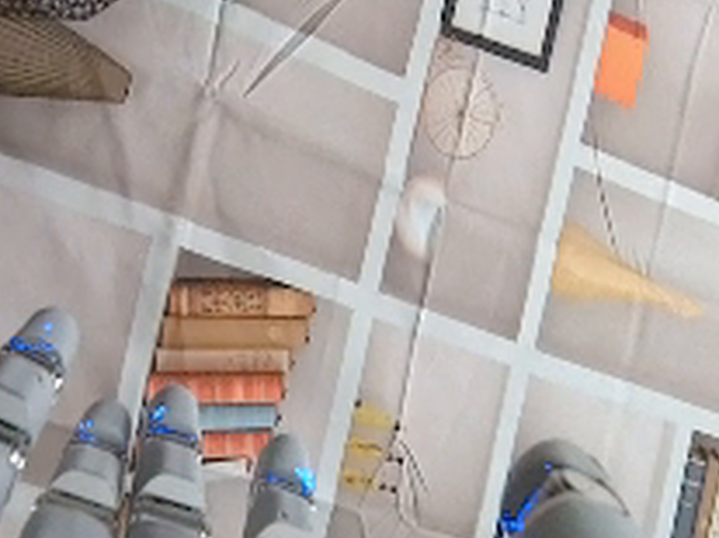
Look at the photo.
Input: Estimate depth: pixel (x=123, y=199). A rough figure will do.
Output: Roughly 53 cm
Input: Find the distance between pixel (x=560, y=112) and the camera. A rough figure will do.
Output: Roughly 69 cm
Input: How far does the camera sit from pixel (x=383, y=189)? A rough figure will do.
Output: Roughly 62 cm
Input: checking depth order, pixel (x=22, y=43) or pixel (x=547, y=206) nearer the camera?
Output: Pixel (x=22, y=43)
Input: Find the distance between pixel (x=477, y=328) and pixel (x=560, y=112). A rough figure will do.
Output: Roughly 18 cm
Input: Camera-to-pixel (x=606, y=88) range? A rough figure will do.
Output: Roughly 71 cm
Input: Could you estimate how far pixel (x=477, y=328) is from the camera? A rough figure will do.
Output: Roughly 63 cm
